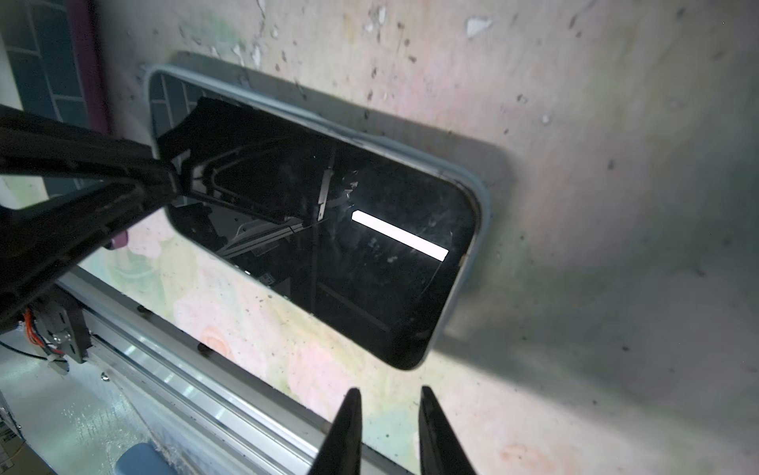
If the gripper must move toward the aluminium rail at column 184, row 350, should it shift left or right in this view? Answer: left
Along the camera's left-right direction, which way would the phone at column 312, row 229 have to move to get farther from the aluminium rail at column 184, row 350: left or right? Answer: right
Would it be a mistake to say the aluminium rail at column 184, row 350 is farther from the camera than the phone at column 312, row 229? Answer: no
If this image were a map with north pointing down, which of the phone at column 312, row 229 or the aluminium rail at column 184, row 350 would lie further north? Answer: the aluminium rail
